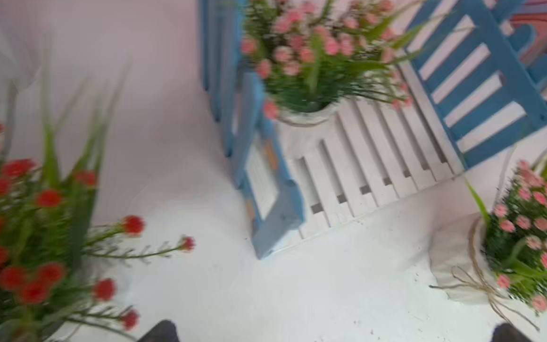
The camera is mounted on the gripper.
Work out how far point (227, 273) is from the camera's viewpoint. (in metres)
Its depth is about 0.317 m.
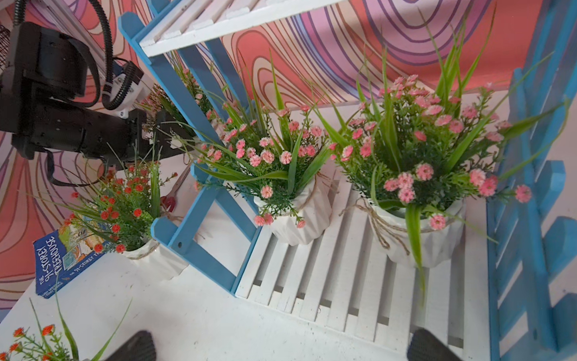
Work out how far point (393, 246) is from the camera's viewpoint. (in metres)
Its depth is about 0.276 m.
